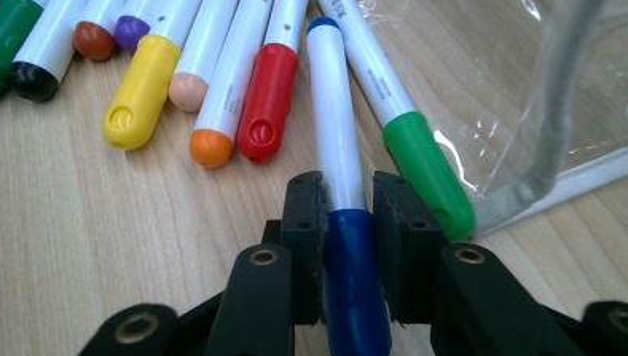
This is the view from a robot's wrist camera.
Looking at the spot at pixel [501, 131] and the blue marker at [335, 144], the one further back is the spot at pixel [501, 131].
The estimated depth of the spot at pixel [353, 350] from the camera is 78 millimeters.
The blue marker at [335, 144] and the spot at pixel [373, 302] are 46 millimeters apart.
The scene depth at the spot at pixel [483, 34] is 171 millimeters.
Of the spot at pixel [373, 302] and the spot at pixel [219, 64], the one nearer the lens is the spot at pixel [373, 302].
